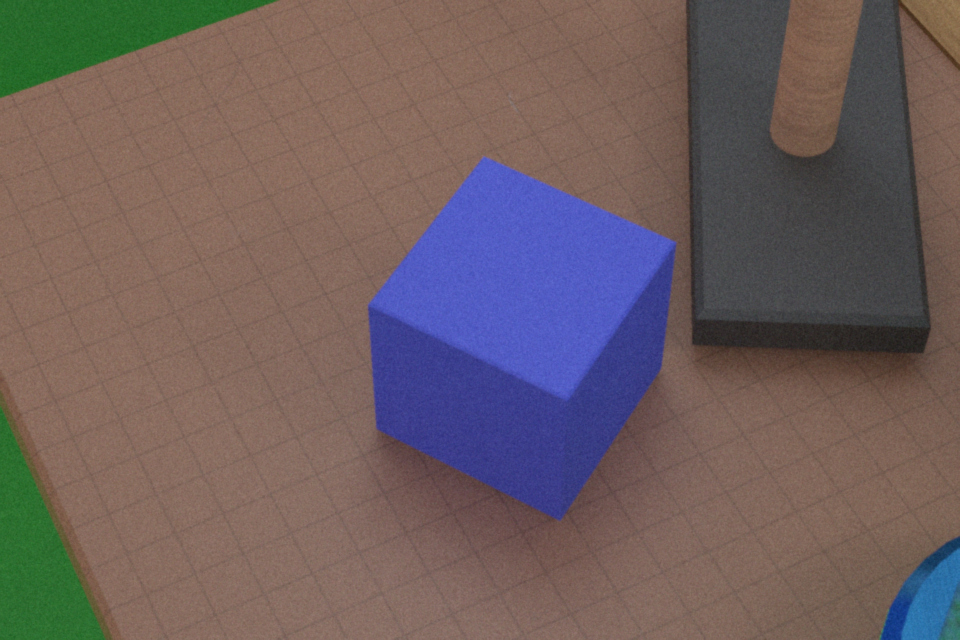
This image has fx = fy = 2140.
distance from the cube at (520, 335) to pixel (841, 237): 10.7 cm
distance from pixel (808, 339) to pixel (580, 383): 8.6 cm
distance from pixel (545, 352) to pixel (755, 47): 14.6 cm
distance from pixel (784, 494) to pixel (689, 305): 6.1 cm
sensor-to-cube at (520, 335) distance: 48.4 cm
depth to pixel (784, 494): 52.1 cm
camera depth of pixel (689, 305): 55.5 cm
